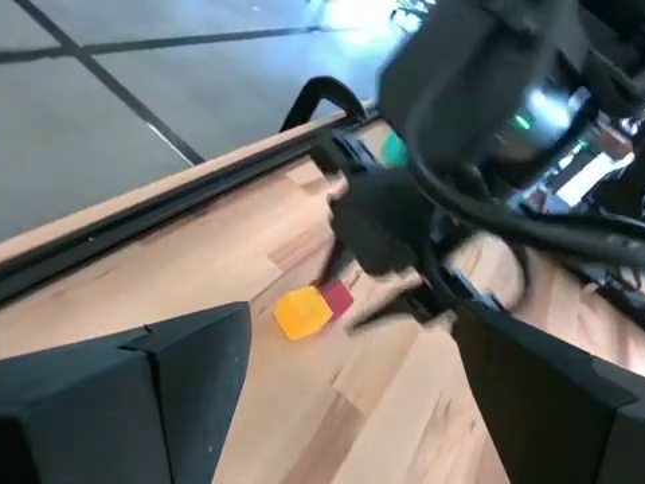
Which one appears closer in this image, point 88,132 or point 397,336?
point 397,336

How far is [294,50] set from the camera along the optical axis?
3018 mm

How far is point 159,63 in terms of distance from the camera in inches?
83.28

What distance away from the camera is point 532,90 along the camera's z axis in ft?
0.536

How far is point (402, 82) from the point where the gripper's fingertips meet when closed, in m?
0.122

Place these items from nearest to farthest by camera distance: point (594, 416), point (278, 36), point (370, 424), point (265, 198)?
point (594, 416) < point (370, 424) < point (265, 198) < point (278, 36)

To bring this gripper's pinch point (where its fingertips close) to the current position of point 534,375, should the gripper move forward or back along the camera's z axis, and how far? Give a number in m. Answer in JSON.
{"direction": "back", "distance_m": 0.035}

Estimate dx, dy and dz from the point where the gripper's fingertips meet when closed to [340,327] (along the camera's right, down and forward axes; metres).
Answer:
(0.008, 0.055, 0.276)

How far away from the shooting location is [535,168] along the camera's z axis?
22.6cm

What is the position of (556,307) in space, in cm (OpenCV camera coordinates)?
(31.7, 8.8, 59.1)

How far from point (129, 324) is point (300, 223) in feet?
0.675

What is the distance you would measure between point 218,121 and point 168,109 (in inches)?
8.91

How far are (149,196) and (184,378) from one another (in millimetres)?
325

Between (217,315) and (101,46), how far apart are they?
2340 millimetres

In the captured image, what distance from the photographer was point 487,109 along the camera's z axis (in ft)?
0.560

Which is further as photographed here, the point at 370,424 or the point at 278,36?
the point at 278,36

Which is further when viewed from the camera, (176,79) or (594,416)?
(176,79)

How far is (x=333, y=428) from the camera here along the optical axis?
1.042 ft

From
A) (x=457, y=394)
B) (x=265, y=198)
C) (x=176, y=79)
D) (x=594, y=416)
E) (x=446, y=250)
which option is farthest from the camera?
(x=176, y=79)

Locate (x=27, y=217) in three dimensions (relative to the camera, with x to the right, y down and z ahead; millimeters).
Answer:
(-847, -72, 1225)

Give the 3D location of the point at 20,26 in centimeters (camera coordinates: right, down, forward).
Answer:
(-128.4, -91.8, 181.9)

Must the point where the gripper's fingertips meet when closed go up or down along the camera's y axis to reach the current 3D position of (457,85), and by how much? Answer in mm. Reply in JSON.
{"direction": "up", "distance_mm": 84}

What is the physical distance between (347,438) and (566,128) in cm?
24.6

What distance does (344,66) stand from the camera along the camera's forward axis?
3249mm

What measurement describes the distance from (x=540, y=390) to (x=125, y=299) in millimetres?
294

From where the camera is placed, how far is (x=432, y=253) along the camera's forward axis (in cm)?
21.6

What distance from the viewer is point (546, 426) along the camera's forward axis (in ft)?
0.237
